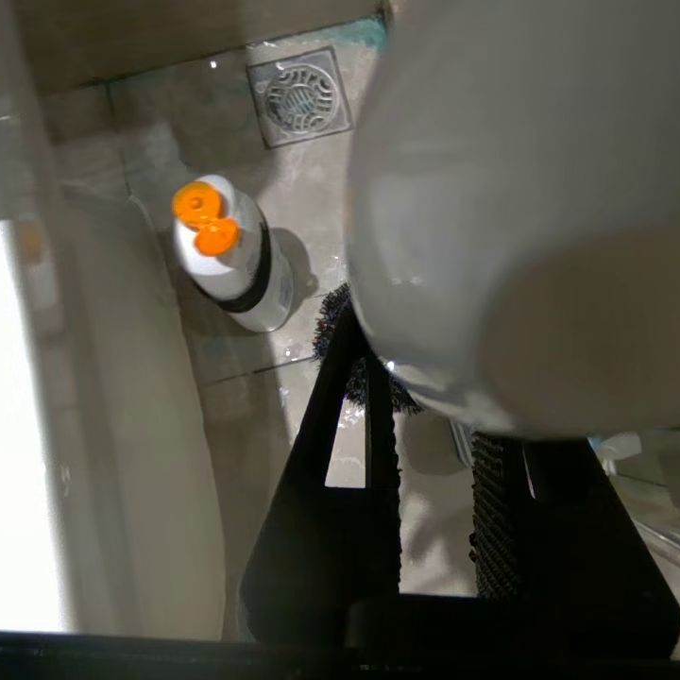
Prompt: Any idea how wide the floor drain @ column 301, row 95 is (millimeters)? Number only.
Response: 97

Prompt: Calculate the distance from the orange cap @ column 217, row 237 to the floor drain @ column 301, row 95. In millimeters, please. Number only.
Response: 362

